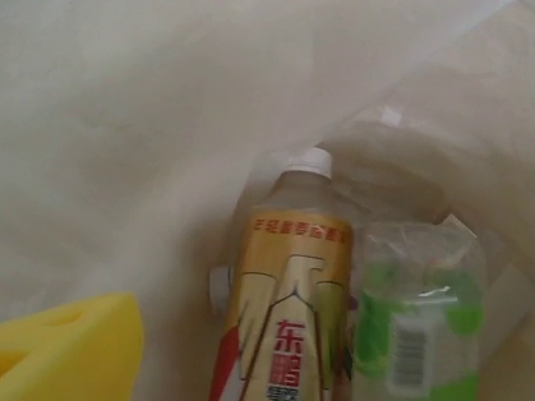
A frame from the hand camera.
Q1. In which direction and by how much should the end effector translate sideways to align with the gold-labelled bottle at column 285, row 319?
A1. 0.028m left, approximately.

